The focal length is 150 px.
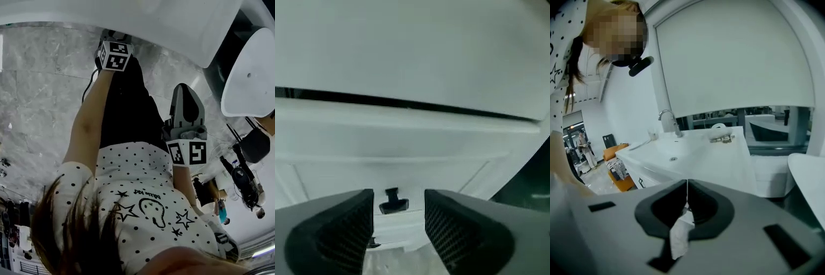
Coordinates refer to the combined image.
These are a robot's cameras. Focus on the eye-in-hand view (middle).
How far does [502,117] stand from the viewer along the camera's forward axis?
0.128 metres

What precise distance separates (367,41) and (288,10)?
3.8cm

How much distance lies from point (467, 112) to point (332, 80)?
98mm

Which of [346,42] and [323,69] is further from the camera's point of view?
[323,69]

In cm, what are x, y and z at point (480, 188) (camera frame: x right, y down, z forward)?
(10.1, 7.6, 21.2)

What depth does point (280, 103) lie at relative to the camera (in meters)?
0.070

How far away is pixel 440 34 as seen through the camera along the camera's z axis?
2.41 inches

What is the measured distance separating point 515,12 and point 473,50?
0.116ft

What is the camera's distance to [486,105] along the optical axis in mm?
102

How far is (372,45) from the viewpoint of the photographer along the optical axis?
0.188ft

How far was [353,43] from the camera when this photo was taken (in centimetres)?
5.4

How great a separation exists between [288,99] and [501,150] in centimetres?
18.7

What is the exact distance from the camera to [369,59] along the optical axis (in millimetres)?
62

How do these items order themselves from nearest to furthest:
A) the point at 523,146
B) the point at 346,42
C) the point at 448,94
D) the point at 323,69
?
the point at 346,42 < the point at 323,69 < the point at 448,94 < the point at 523,146

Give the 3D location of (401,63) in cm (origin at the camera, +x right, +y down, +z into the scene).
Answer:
(-0.5, -3.6, 6.8)

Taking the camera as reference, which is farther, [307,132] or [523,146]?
[523,146]

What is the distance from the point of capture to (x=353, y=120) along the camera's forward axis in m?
0.087

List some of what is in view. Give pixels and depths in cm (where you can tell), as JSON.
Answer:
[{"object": "small dark drawer handle", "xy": [395, 203]}, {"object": "overhanging counter", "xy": [379, 5], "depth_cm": 4.6}]
